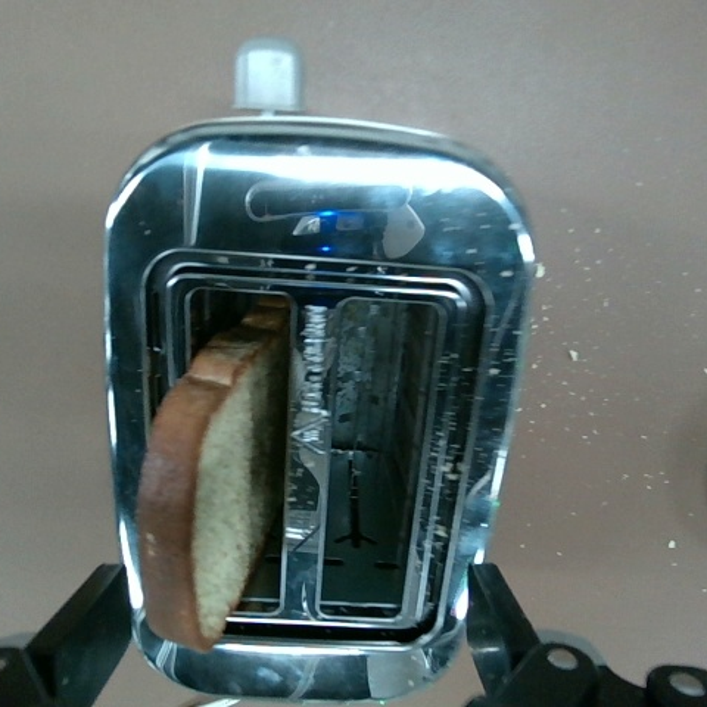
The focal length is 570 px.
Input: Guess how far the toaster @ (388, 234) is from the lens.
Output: roughly 18.6 cm
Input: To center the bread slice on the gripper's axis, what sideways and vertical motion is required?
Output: left 2.9 cm, then up 2.8 cm
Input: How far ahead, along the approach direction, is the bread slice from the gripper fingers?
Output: roughly 2.5 cm
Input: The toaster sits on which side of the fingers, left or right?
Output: right
